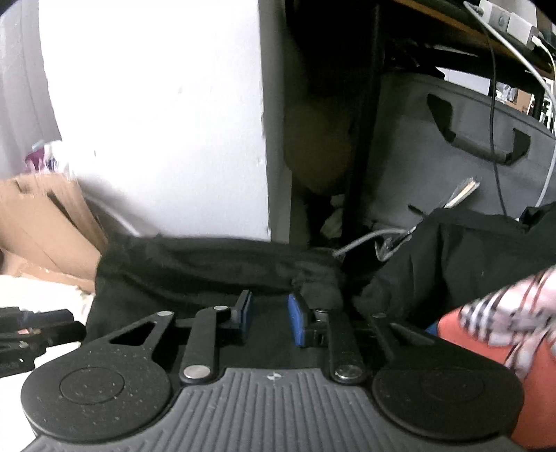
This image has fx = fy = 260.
the suitcase at x=452, y=150 depth (from camera) - 10.9 in
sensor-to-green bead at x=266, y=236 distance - no green bead in this image
black garment (x, y) - x=209, y=264
